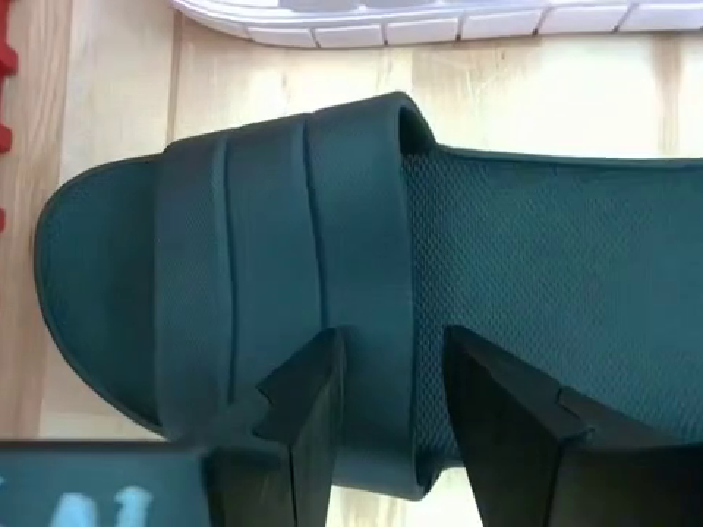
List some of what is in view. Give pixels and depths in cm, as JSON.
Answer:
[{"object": "strap", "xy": [384, 293], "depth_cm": 10.3}]

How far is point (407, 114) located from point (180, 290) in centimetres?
6.9

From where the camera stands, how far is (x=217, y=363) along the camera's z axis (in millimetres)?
109

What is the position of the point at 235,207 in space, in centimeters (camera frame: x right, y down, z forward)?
(-2.7, -1.3, 11.1)

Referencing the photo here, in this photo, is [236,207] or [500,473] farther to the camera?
[236,207]

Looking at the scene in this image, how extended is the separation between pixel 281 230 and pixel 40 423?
5.31 inches

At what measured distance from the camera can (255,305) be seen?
0.356 ft

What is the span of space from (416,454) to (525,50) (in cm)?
14.3

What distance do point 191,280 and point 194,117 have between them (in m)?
0.10

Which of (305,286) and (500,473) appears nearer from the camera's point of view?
(500,473)

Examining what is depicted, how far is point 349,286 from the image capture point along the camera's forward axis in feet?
0.34

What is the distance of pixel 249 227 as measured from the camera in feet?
0.36

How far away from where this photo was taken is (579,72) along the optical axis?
0.17 m

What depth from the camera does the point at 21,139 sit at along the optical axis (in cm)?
18.4

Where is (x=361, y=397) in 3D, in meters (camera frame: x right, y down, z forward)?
(0.002, 0.030, 0.105)

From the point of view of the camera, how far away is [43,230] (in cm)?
14.2

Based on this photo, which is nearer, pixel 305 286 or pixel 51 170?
pixel 305 286

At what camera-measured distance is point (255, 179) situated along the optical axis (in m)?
0.11
